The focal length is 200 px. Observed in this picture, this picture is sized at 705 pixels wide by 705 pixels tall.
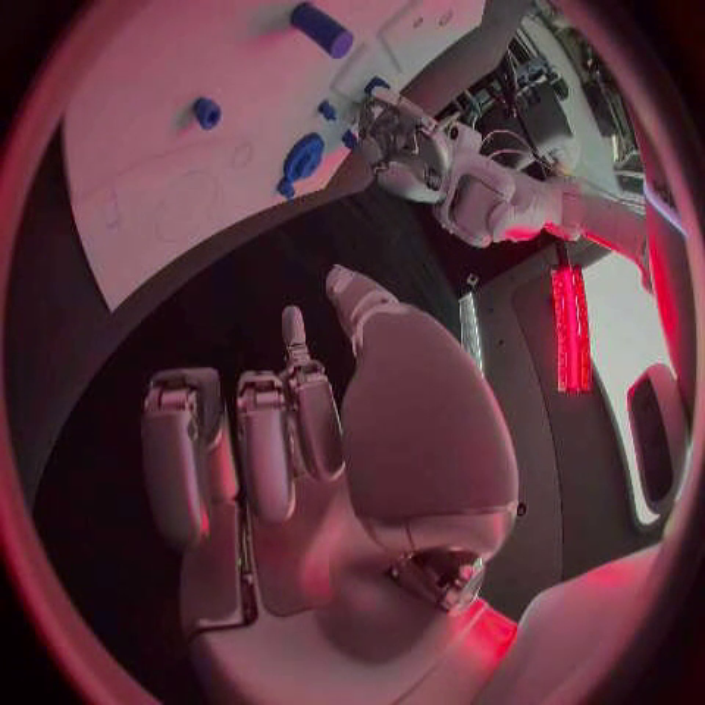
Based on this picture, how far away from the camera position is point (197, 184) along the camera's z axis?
11.4cm

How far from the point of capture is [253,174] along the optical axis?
0.168m

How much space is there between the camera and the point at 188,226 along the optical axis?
0.464 ft

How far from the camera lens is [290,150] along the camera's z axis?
183mm

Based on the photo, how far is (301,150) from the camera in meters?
0.184

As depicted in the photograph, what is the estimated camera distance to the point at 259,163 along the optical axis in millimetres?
161

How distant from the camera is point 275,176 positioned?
0.206 metres

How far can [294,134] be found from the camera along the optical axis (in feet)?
0.535

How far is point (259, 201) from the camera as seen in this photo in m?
0.221
